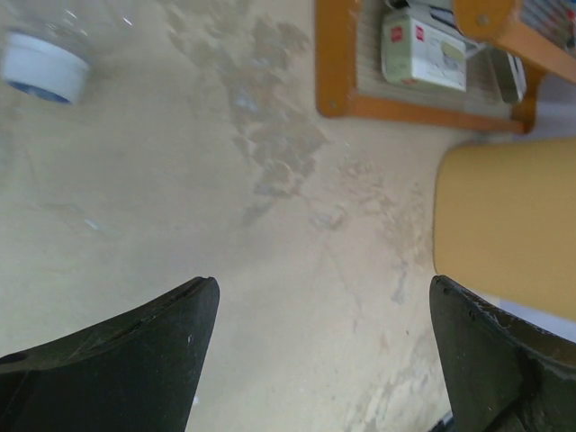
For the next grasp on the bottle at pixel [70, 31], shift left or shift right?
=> Left!
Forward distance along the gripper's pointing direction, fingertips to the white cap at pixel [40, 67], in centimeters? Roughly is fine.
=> That'd be 8 centimeters.
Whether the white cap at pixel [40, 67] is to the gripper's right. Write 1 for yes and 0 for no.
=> 0
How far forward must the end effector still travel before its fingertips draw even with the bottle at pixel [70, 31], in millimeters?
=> About 141 millimeters, forward only.
